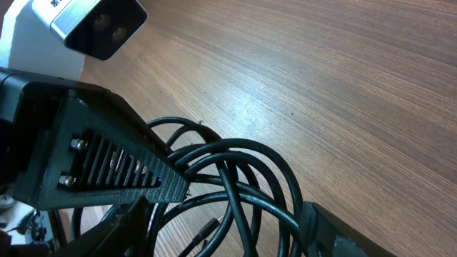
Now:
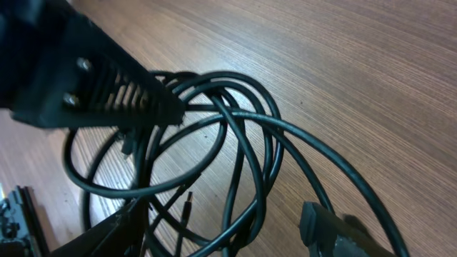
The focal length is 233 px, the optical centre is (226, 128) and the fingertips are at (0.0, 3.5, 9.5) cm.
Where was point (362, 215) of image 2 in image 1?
[349, 219]
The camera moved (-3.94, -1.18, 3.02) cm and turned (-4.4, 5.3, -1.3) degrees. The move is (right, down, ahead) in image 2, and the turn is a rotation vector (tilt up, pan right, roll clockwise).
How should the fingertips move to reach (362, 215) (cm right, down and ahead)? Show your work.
Same point in image 1: (349, 219)
Lens distortion: small
Corrected for the turn = (349, 219) rotated by (4.4, -5.3, 1.3) degrees = (318, 198)
Shift in x = 318 - 362 = -44 px
Pixels from centre = 318 - 226 = 92 px
Depth = (focal length · move right - pixels from centre · move ahead) / shift = (233 · (-3.94) - 92 · 3.02) / (-44) = (-918.02 - 277.84) / (-44) = -1195.86 / (-44) = 27.2 cm
Right of the camera ≈ 16.1 cm
Down from the camera ≈ 10.4 cm
From the fingertips = (right, down, depth) - fingertips = (16.1, 10.4, 27.2) - (0.0, 3.5, 9.5) = (16.1, 6.9, 17.7) cm
Between the fingers? no
